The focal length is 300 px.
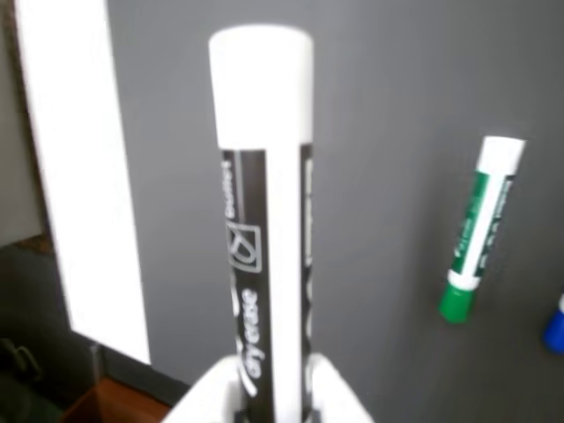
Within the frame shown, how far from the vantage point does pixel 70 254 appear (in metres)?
0.370

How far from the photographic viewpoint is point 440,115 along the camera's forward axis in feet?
0.584

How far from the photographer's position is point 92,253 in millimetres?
352

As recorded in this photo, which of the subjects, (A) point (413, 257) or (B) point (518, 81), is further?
(A) point (413, 257)

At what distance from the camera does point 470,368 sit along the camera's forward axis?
0.213 meters

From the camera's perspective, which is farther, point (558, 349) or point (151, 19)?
point (151, 19)

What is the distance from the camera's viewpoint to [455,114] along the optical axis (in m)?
0.175

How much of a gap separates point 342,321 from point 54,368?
2.055 metres

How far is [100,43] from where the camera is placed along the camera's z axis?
259mm

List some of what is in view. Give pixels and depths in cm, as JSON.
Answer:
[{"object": "grey mat", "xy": [387, 87], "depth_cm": 18.4}, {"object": "green-capped marker", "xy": [479, 227], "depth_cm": 16.3}]

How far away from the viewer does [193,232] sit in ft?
0.922

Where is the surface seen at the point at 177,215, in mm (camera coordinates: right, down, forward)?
(-95, 0, 282)

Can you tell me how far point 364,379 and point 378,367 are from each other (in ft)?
0.063

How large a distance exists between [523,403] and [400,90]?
224 millimetres

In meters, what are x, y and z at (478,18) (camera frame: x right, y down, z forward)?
(0.102, -0.102, 0.155)

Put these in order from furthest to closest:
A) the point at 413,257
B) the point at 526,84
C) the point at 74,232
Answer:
1. the point at 74,232
2. the point at 413,257
3. the point at 526,84

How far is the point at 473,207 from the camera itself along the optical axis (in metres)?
0.165

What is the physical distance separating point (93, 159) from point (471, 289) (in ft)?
1.099
